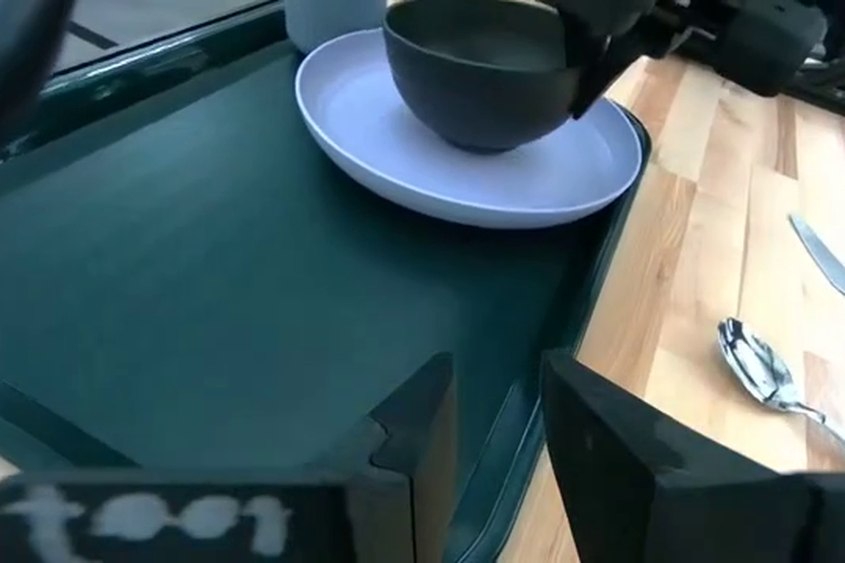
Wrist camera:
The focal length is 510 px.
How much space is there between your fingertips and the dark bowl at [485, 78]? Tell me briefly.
Distance is 218 mm.
